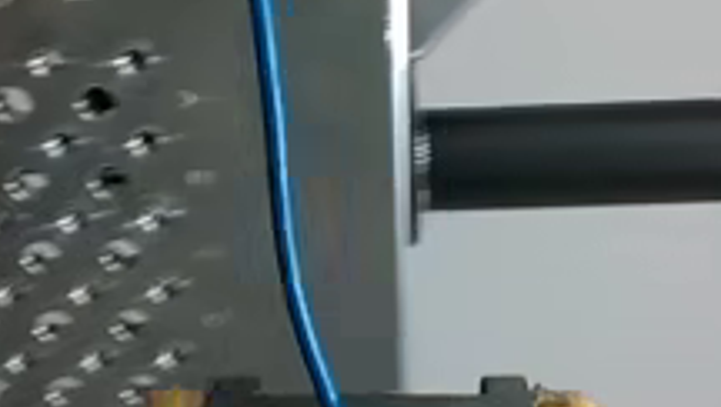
Query: how much farther is the spot at pixel (619, 58) compared to the spot at pixel (382, 181)
Result: 5 cm
Query: So how far away from us is the spot at pixel (385, 268) in this picture?
Result: 26 cm
Query: Along the viewing direction, how far away is the spot at pixel (675, 165)?
Result: 29 cm
Query: I need the actual distance from the spot at pixel (385, 268) to the spot at pixel (585, 285), not the on-screen one.
Result: 9 cm
